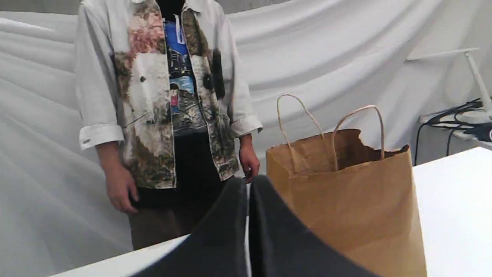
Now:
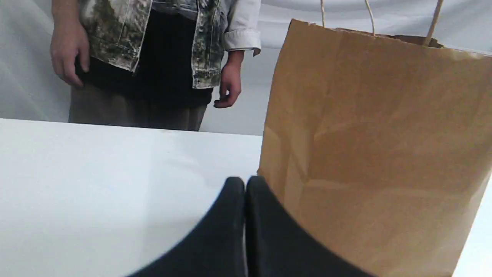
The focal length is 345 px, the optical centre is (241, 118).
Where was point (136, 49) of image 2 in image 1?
[171, 170]
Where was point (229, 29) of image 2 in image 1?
[233, 121]
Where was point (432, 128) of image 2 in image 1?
[362, 207]
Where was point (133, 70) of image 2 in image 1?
[174, 187]
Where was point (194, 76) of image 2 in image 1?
[219, 171]
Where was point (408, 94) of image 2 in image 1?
[339, 196]
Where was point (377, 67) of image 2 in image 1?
[315, 188]
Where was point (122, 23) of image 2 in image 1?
[157, 156]
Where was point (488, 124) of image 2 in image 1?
[395, 192]
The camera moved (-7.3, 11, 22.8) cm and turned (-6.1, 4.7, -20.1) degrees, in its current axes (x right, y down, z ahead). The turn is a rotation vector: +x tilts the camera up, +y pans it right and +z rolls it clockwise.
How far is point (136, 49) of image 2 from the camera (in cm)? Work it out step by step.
Match in image 1: (171, 170)
Lens distortion: small
With the camera's turn undone = (171, 170) rotated by (6.1, -4.7, 20.1) degrees = (135, 102)
Parallax in y = 102 - 49 = 53 px
Pixels from centre = 102 - 118 = -16 px
Depth = (focal length * move down - pixels from centre * move ahead) / parallax = (345 * 11 - (-16) * 22.8) / 53 = (3795 - (-364.8)) / 53 = 4159.8 / 53 = 78.5 cm
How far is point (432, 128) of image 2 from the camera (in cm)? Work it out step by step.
Match in image 1: (362, 207)
Lens distortion: small
With the camera's turn undone = (362, 207) rotated by (6.1, -4.7, 20.1) degrees = (299, 197)
Parallax in x = 299 - 432 = -133 px
Pixels from centre = 299 - 241 = 58 px
Depth = (focal length * move right - pixels from centre * move ahead) / parallax = (345 * (-7.3) - 58 * 22.8) / (-133) = (-2518.5 - 1322.4) / (-133) = -3840.9 / (-133) = 28.9 cm
